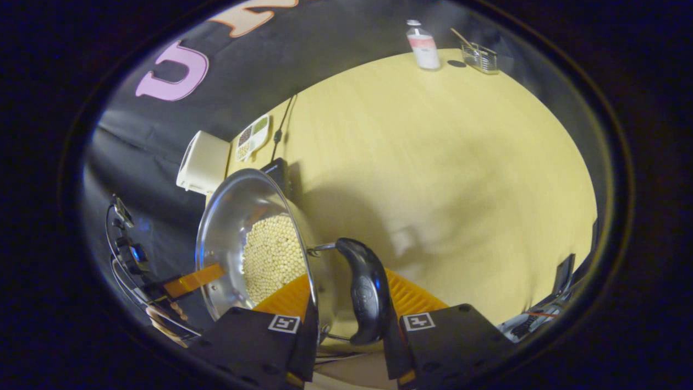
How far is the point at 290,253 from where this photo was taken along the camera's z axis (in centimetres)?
19.5

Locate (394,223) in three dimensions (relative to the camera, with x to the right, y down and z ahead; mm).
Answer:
(73, 49, 256)

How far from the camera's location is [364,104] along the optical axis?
352mm

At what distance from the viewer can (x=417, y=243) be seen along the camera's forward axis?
0.761 ft

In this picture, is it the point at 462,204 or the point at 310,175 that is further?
the point at 310,175

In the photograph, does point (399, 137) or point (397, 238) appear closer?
point (397, 238)

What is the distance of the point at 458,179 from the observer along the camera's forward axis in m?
0.231

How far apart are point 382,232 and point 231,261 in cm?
25.9

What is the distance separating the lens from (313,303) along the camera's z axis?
3.56 inches

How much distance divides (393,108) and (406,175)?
175mm

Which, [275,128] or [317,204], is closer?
[317,204]

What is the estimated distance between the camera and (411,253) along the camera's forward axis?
0.231 m

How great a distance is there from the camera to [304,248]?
0.114 m

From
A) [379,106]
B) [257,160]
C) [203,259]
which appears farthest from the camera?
[257,160]

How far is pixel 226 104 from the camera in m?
0.401

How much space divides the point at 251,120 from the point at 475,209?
27.58 inches

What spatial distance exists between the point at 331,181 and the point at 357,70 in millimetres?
417

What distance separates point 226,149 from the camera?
1.744 feet

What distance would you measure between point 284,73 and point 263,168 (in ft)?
1.145

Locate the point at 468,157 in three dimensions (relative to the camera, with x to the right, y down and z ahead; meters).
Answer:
(0.198, -0.072, 0.232)

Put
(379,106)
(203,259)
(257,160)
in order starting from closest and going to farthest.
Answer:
1. (203,259)
2. (379,106)
3. (257,160)

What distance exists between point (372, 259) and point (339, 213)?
7.73 inches

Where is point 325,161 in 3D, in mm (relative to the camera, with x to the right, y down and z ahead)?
(-41, -77, 348)
